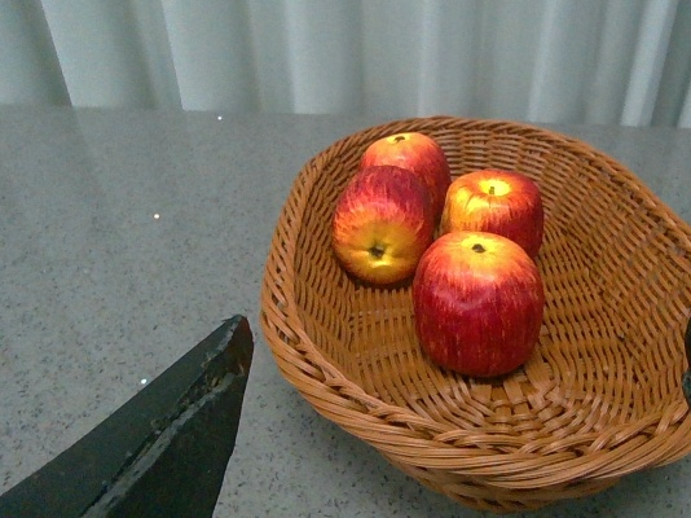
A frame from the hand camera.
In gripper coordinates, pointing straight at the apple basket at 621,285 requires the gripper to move down.
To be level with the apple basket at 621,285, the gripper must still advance 7 inches.
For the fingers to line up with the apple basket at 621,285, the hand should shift 5 inches to the right.
